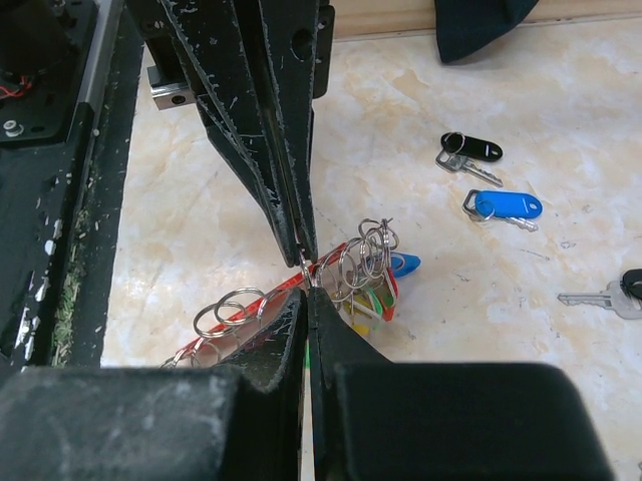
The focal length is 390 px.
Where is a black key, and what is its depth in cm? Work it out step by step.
Position in the image: (455, 142)
Opposite edges: (442, 140), (501, 153)
Apparent span = √((501 - 442)² + (153 - 140)²) = 60 px
True span ≈ 4.7 cm
Depth = focal length · true span / apparent span = 390 · 4.7 / 60 = 30.6 cm
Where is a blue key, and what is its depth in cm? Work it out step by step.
Position in the image: (492, 202)
Opposite edges: (474, 203), (541, 207)
Apparent span = √((541 - 474)² + (207 - 203)²) = 67 px
True span ≈ 5.0 cm
Depth = focal length · true span / apparent span = 390 · 5.0 / 67 = 29.1 cm
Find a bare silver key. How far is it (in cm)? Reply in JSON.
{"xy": [612, 300], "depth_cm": 24.8}
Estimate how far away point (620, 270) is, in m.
0.260
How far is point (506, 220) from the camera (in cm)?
28.0
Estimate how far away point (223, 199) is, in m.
0.291
